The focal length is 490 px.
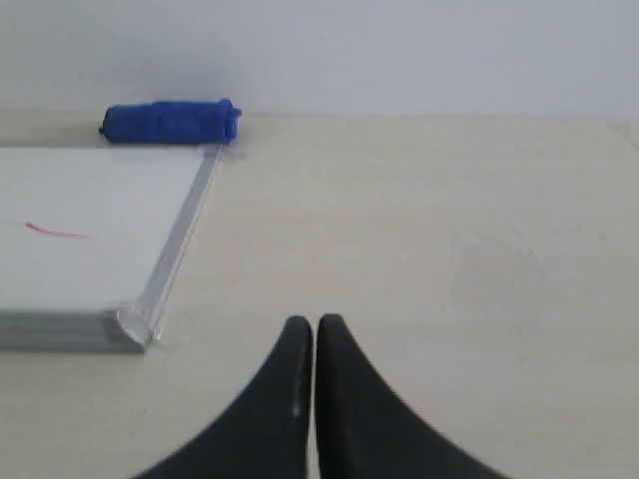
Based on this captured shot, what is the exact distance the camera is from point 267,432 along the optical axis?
70mm

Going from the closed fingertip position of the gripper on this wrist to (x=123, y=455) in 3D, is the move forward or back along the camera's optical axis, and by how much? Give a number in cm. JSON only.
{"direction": "forward", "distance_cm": 16.2}

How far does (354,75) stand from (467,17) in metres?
0.15

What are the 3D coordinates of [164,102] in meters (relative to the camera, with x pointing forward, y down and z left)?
(0.605, -0.144, 0.188)

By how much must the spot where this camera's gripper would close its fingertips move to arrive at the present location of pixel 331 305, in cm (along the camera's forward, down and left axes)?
(25.6, 3.4, -1.1)

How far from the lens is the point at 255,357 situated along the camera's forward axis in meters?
0.34

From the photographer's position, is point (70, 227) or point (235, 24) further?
point (235, 24)

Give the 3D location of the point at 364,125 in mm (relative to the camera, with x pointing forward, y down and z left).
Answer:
(649, -125, -62)

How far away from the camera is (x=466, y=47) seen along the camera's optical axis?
23.70 inches

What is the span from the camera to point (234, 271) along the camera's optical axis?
410 mm

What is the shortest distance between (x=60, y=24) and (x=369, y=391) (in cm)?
67.1

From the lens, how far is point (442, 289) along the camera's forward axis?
390 millimetres

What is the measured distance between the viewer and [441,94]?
0.64m

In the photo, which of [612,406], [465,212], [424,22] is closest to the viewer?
[612,406]

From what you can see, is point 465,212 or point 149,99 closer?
point 465,212

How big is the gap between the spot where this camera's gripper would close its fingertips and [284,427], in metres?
0.05

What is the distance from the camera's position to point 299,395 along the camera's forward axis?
3.21 inches

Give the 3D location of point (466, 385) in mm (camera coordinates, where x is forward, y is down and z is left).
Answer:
(317, 106, -95)

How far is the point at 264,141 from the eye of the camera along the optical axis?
2.004 ft

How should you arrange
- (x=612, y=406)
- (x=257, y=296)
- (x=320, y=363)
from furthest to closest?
1. (x=257, y=296)
2. (x=612, y=406)
3. (x=320, y=363)

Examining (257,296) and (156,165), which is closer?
(257,296)

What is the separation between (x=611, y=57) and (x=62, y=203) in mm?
646

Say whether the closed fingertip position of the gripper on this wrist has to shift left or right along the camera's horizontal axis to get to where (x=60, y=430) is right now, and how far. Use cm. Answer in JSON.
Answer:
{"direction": "left", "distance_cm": 15.3}

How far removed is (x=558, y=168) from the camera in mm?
550

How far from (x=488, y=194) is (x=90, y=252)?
15.09 inches

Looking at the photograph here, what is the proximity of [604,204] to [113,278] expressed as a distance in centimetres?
46.0

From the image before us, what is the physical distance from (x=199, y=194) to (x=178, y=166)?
7.0 centimetres
